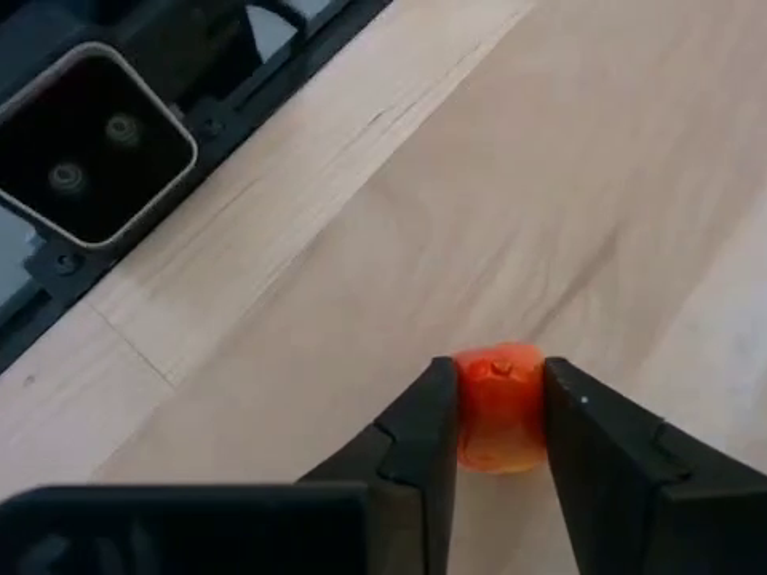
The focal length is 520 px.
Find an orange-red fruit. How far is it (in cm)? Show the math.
Position in the image: (502, 446)
Opposite edges: (498, 345), (502, 472)
Span in the image = √((502 - 498)² + (472 - 345)²) = 127 px
True span ≈ 2.6 cm
Depth = focal length · true span / span in the image = 520 · 2.6 / 127 = 10.6 cm
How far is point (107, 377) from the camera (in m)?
0.141
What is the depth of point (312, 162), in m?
0.162
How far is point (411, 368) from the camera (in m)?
0.134
